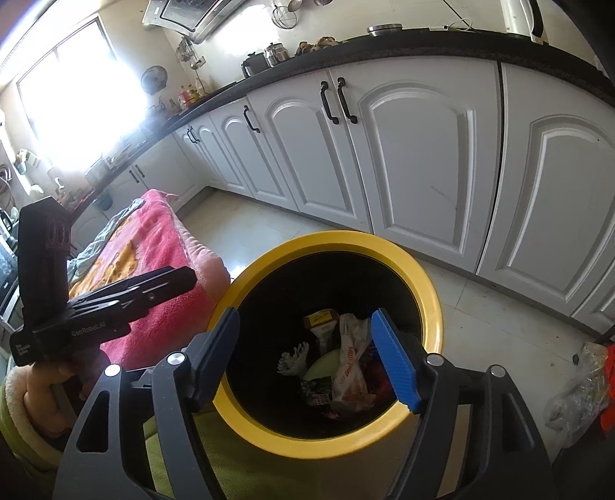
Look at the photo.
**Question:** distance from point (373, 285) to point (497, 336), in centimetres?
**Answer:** 56.9 cm.

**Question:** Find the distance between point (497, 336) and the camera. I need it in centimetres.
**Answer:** 50.8 cm.

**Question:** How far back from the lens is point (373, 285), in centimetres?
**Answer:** 31.8 cm.

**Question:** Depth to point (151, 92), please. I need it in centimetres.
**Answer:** 154.4 cm.

